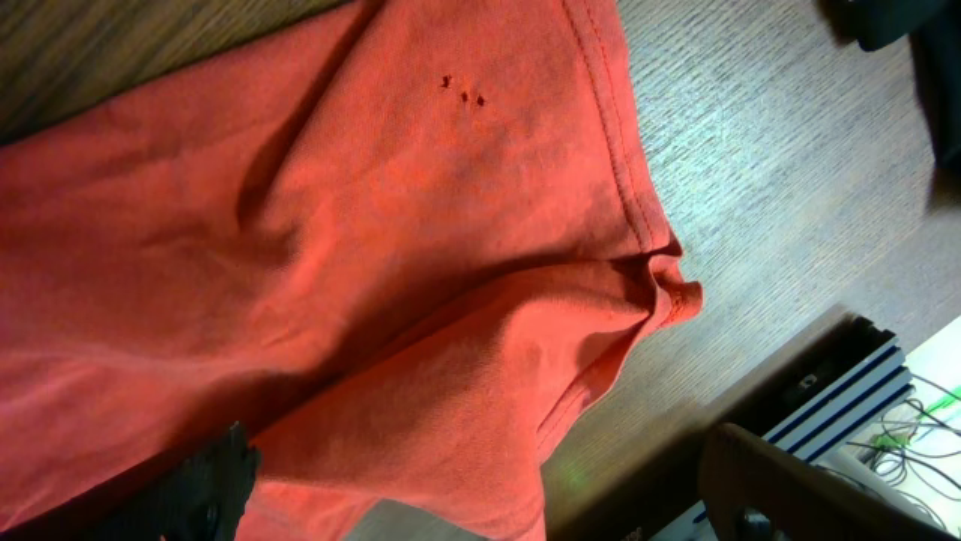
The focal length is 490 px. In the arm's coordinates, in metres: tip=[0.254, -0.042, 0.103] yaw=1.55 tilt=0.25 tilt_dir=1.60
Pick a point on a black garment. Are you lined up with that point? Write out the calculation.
Black garment: pixel (873, 30)
Going straight down, the gripper lands at: (409, 249)
Gap right in the picture ≈ 0.188 m
Gap up in the picture ≈ 0.079 m
Picture right, in the arm's axes = (cos(yaw), sin(yaw)) = (cos(1.55), sin(1.55)) = (0.021, 1.000)
Picture up, in the arm's axes = (-sin(yaw), cos(yaw)) = (-1.000, 0.021)
Move = gap right × picture right + gap up × picture up = 0.188 × (0.021, 1.000) + 0.079 × (-1.000, 0.021) = (-0.075, 0.190) m
Goal = tip + move = (0.254, -0.042) + (-0.075, 0.190) = (0.179, 0.148) m
Distance to move = √((-0.075)² + 0.190²) = 0.204 m
Lined up (within 0.02 m)? 0.204 ≥ 0.02, so no
